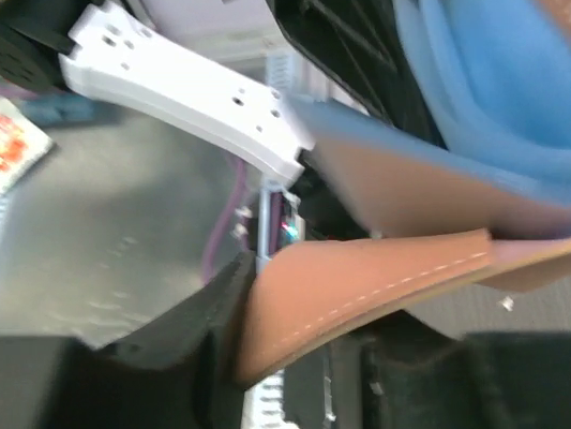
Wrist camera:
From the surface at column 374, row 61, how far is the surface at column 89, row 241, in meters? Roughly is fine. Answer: 0.50 m.
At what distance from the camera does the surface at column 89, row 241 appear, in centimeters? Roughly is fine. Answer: 55 cm.
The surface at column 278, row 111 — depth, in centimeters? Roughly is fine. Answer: 37 cm.
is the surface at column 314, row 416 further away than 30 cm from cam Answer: Yes.
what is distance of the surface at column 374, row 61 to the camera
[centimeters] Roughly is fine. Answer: 13 cm.
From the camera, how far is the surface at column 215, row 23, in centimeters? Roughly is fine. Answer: 66 cm.
